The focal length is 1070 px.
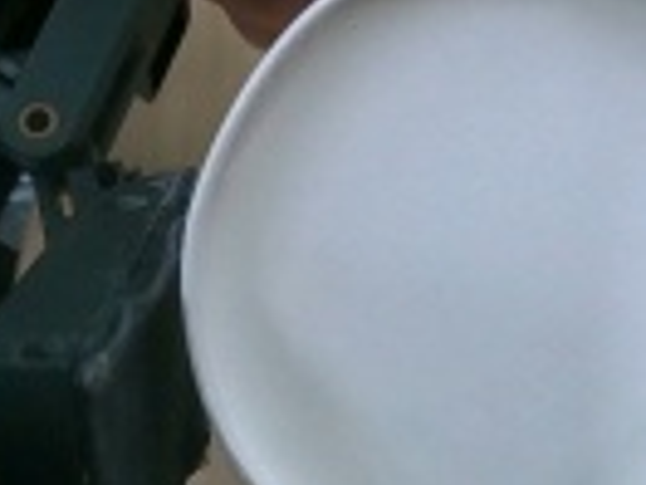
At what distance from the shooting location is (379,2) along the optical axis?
83 millimetres

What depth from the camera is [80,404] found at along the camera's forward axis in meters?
0.07

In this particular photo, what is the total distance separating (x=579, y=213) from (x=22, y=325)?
0.04 metres

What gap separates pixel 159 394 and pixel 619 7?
4.7 cm

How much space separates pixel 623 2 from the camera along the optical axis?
0.08 metres

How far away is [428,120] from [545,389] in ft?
0.08

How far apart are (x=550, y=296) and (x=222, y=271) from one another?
2.6 centimetres

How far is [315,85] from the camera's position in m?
0.09

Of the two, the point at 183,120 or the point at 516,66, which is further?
the point at 183,120

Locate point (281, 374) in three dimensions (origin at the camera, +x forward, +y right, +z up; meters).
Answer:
(0.086, -0.003, -0.010)

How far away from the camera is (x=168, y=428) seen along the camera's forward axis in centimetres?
8.5

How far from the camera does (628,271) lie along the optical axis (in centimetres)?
8.4

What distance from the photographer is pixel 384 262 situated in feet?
0.28

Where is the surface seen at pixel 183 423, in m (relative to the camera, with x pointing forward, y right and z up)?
(0.089, -0.011, -0.015)

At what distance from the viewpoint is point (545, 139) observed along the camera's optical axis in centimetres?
8.4

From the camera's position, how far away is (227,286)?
0.09 metres

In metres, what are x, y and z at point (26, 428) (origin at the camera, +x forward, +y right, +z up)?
(0.072, -0.019, -0.012)

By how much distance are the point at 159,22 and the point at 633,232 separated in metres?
0.09
